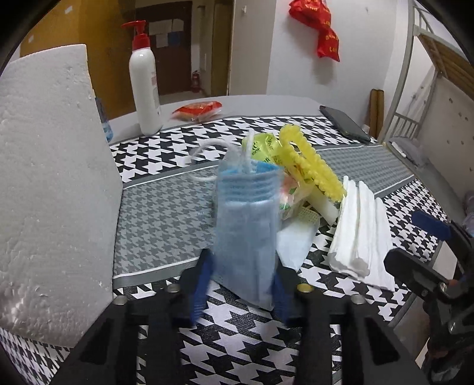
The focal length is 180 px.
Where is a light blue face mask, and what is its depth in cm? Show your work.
Position in the image: (247, 231)
Opposite edges: (215, 223), (278, 228)
Apparent size = √((278 − 215)² + (228 − 223)²) = 63 px
Real size ≈ 3.2 cm
Distance from the camera = focal length × real size ÷ apparent size = 180 × 3.2 ÷ 63 = 9.1 cm
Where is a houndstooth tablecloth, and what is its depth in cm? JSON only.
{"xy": [166, 224], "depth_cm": 15.1}
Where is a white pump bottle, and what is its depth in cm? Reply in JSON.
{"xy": [145, 83], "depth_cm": 19.2}
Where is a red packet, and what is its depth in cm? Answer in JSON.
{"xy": [198, 109], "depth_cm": 27.6}
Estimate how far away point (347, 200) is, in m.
0.161
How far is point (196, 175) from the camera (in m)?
0.194
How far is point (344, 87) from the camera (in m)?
1.228
